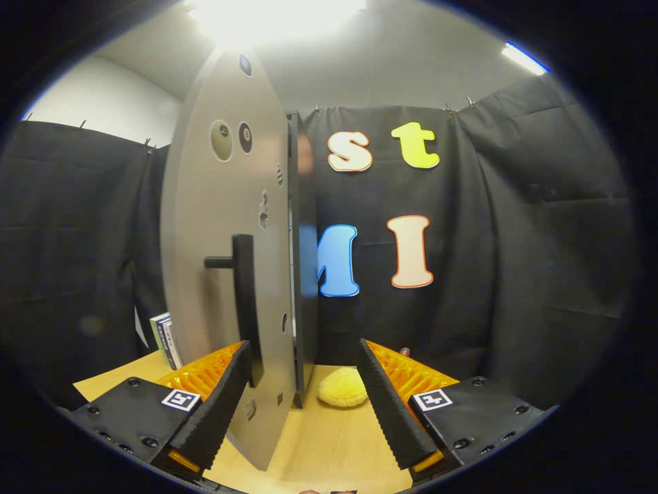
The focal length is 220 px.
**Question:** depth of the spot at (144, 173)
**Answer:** ~94.2cm

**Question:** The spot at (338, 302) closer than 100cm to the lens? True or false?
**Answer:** true

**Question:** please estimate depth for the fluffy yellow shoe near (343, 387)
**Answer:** ~57.1cm

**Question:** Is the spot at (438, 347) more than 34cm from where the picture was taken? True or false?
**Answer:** true

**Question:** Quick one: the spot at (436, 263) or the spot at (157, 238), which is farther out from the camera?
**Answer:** the spot at (157, 238)

